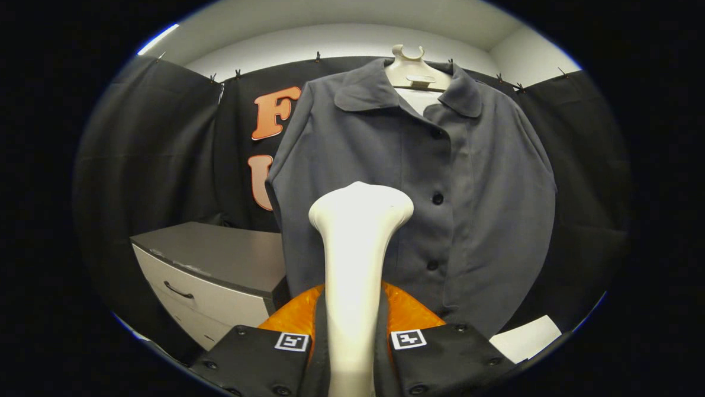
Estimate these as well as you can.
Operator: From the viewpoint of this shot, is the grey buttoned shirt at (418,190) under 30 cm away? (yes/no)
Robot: yes
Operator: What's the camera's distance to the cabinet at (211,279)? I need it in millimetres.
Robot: 239 mm
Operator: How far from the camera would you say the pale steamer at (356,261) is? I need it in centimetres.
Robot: 11.8 cm
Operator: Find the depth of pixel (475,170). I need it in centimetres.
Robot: 23.1 cm
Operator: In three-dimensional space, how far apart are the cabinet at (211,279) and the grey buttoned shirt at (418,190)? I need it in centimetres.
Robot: 36.9 cm
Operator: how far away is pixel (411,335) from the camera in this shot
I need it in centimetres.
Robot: 6.1 cm
